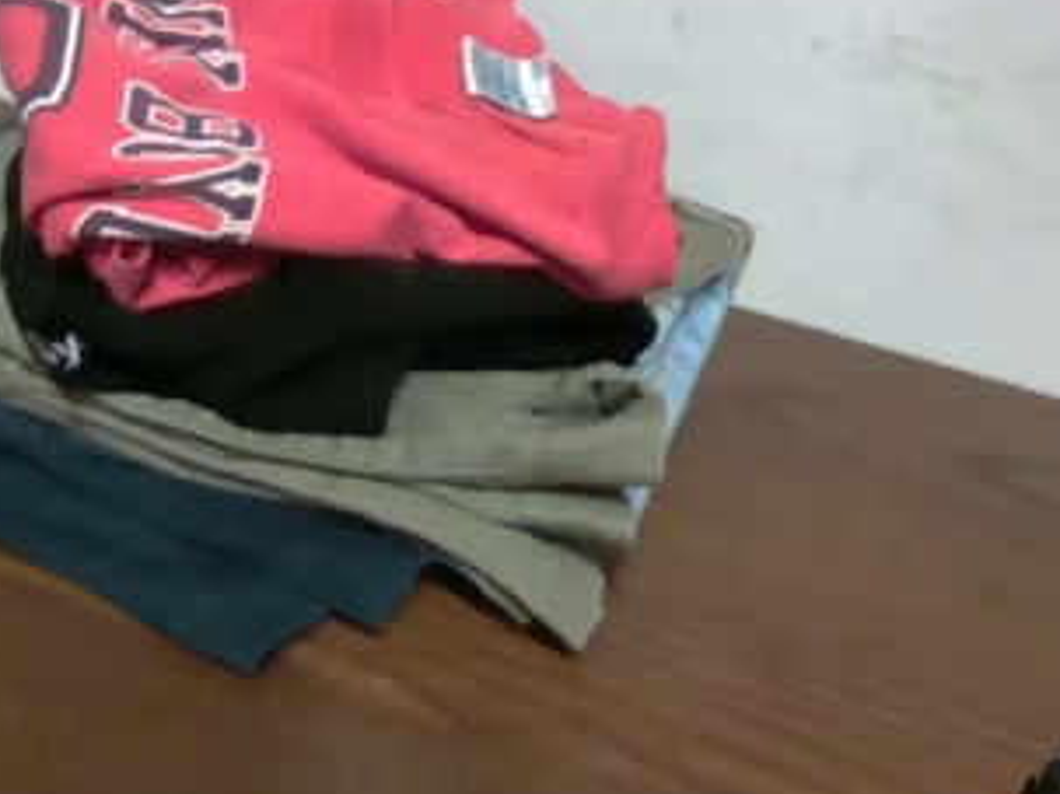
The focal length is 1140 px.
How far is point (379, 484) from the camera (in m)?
0.34
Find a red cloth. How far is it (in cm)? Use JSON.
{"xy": [253, 117], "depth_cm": 35.6}
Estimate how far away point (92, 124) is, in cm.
32.8
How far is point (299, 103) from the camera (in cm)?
36.2
